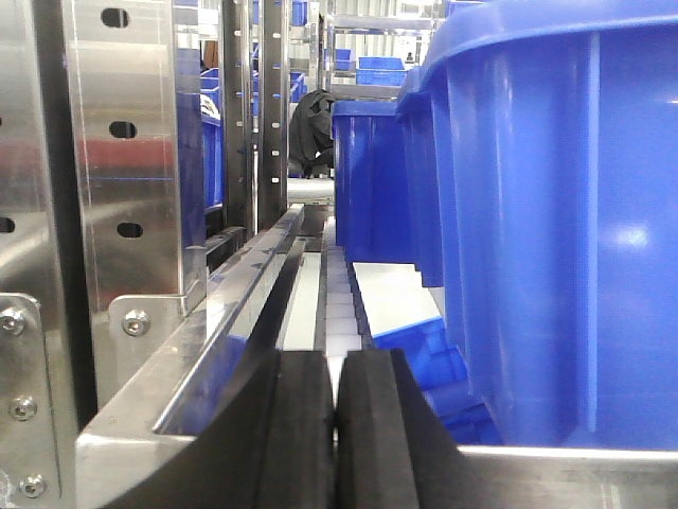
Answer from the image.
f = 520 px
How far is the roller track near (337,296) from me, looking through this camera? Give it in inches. Roughly 16.6 in
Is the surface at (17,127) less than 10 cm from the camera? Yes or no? No
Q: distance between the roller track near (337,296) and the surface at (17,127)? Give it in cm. Roughly 25.4 cm
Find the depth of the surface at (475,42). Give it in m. Roughly 0.179 m
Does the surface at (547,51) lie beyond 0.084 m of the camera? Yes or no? Yes
